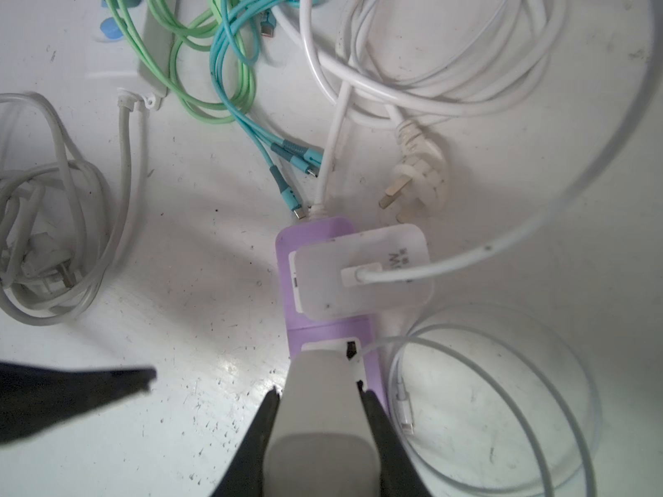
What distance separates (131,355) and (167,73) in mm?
211

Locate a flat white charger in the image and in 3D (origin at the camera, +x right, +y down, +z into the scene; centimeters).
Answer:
(325,280), at (-0.3, 1.1, 10.8)

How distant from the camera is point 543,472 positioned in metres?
0.162

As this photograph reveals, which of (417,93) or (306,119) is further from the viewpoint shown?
(306,119)

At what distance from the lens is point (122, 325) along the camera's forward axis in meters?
0.214

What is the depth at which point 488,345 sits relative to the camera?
0.560ft

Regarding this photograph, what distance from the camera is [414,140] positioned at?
0.168m

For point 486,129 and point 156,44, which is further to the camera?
point 156,44

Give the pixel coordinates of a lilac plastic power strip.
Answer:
(329,327)

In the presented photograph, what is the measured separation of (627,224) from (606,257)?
0.021 metres

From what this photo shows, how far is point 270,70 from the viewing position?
8.11 inches

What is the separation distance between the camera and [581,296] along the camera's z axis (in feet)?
0.539

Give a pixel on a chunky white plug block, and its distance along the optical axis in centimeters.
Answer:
(320, 430), 6.5 centimeters

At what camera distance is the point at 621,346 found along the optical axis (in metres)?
0.160

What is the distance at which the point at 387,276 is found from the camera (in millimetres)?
97

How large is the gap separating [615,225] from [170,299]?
290mm

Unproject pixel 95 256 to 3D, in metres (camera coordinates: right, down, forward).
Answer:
(-0.192, 0.006, 0.219)

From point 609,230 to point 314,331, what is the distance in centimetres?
17.5

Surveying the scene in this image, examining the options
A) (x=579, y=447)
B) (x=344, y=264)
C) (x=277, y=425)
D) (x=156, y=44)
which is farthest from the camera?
(x=156, y=44)

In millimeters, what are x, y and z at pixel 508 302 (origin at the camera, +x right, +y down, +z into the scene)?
(104, 30, 170)
